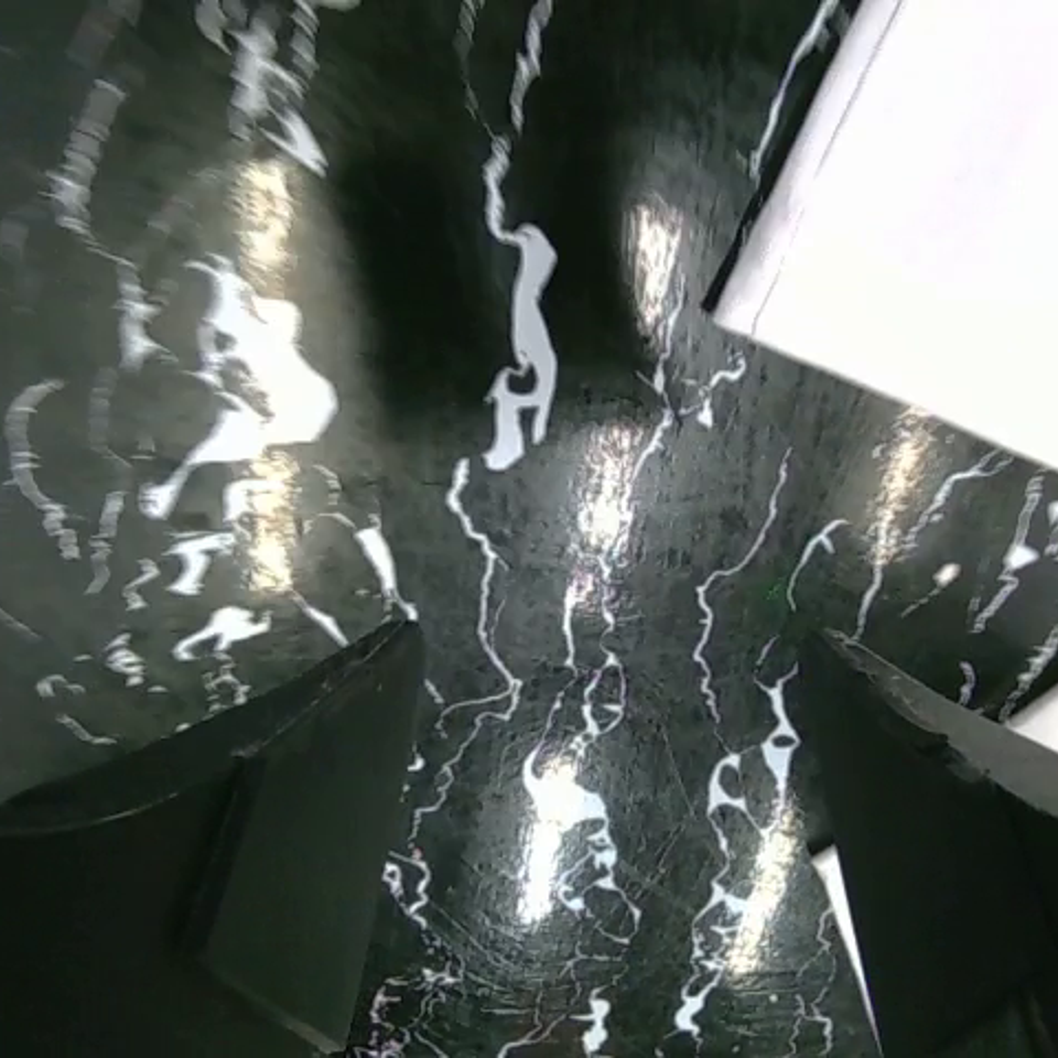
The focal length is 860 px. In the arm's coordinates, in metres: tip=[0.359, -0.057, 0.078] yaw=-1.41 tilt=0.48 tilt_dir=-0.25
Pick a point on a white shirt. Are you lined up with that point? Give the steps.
White shirt: at (1017, 199)
Where the gripper would land: (563, 516)
Gap right in the image ~ 0.098 m
Gap up in the image ~ 0.070 m
Image right, in the arm's axes = (cos(yaw), sin(yaw)) = (cos(-1.41), sin(-1.41)) = (0.160, -0.987)
Image up, in the arm's axes = (-sin(yaw), cos(yaw)) = (0.987, 0.160)
Move = gap right * image right + gap up * image up = 0.098 * (0.160, -0.987) + 0.070 * (0.987, 0.160) = (0.085, -0.086) m
Goal = tip + move = (0.359, -0.057) + (0.085, -0.086) = (0.444, -0.143) m
Length of the move = sqrt(0.085**2 + (-0.086)**2) = 0.121 m
Lined up (within 0.02 m)? 0.121 >= 0.02, so no
